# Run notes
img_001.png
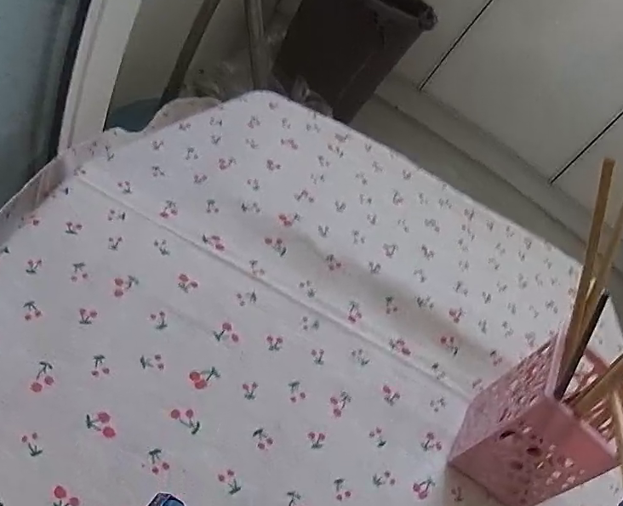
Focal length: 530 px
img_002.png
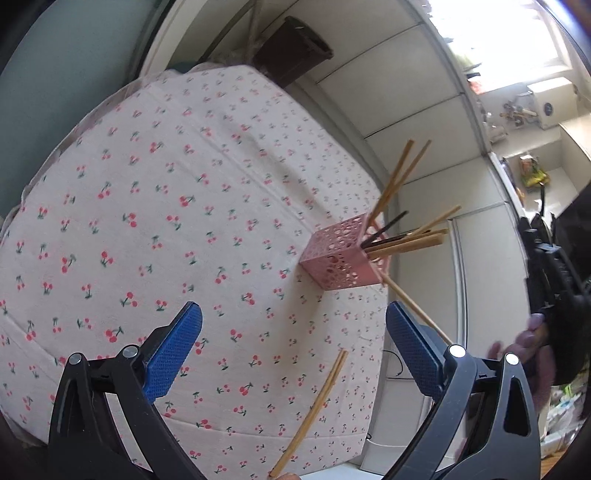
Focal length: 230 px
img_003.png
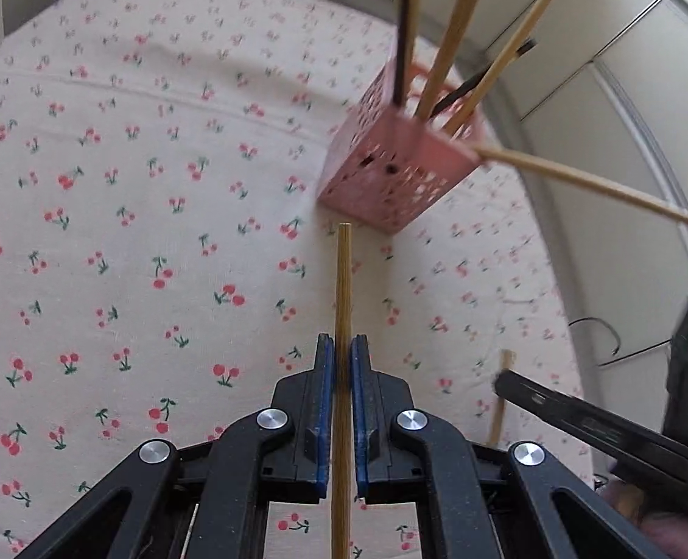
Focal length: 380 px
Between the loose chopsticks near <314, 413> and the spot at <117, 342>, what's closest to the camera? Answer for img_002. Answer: the spot at <117, 342>
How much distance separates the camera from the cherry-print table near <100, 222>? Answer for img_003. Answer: 0.184 m
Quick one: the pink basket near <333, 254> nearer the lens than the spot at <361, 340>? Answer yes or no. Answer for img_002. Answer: yes
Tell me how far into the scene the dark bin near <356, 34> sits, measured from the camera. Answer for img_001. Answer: 0.882 m
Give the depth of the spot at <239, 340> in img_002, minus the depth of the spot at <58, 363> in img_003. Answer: 0.080 m
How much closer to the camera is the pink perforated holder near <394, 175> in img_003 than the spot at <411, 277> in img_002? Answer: 0.724 m
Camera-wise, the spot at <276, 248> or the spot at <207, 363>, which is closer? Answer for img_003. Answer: the spot at <207, 363>
